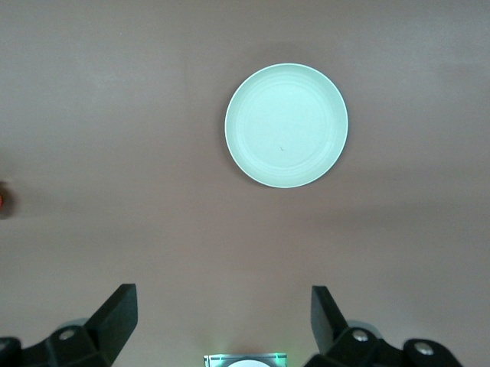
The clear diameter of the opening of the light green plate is 8 inches.
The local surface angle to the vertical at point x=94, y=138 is 90 degrees.
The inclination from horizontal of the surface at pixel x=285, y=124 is 2 degrees.
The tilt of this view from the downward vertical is 13 degrees.
